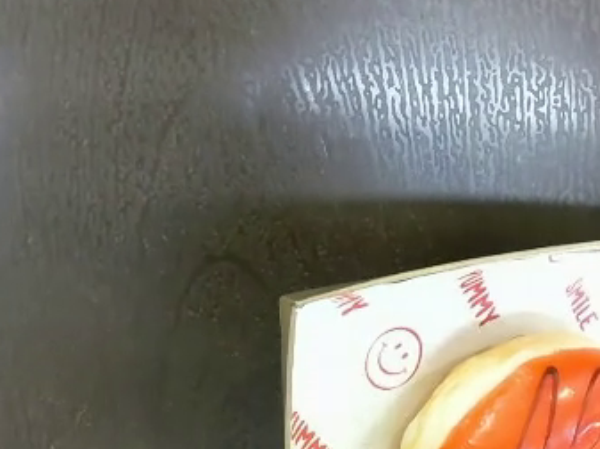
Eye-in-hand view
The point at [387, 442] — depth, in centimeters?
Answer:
That's 15.8 centimeters.
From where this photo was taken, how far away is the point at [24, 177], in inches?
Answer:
7.3 inches from the camera.
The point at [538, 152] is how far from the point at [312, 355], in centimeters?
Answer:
Estimated: 9.8 centimeters.
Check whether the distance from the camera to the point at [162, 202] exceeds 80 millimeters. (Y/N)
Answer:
Y
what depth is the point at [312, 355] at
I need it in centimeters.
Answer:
The camera is 14.2 centimeters from the point at [312, 355].
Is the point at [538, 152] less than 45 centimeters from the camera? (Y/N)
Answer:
Y
